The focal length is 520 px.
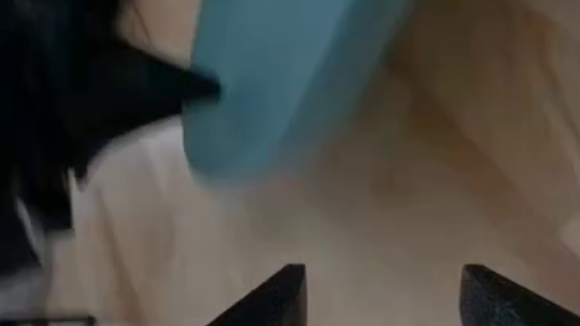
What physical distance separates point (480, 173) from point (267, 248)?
127 millimetres

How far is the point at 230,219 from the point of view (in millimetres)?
306

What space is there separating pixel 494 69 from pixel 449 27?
0.030 meters

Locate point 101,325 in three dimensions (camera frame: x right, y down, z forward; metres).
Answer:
(-0.149, 0.129, 0.419)

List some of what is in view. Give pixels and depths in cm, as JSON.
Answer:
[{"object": "plate", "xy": [297, 21], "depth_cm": 24.2}]

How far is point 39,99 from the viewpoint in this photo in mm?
233

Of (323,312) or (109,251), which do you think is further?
(109,251)

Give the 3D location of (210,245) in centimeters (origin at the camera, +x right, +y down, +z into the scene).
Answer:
(-4.8, 5.0, 31.9)

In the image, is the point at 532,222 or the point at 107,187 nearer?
the point at 532,222

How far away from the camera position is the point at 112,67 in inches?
9.59

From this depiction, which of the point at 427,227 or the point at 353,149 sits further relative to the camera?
the point at 353,149

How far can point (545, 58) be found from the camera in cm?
17.8

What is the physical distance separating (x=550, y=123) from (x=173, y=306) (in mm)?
259

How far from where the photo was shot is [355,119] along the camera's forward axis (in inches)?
9.60

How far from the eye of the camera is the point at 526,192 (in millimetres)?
175

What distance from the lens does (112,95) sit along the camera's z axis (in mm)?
243

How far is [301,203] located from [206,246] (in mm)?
87

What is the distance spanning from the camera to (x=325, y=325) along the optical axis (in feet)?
0.773
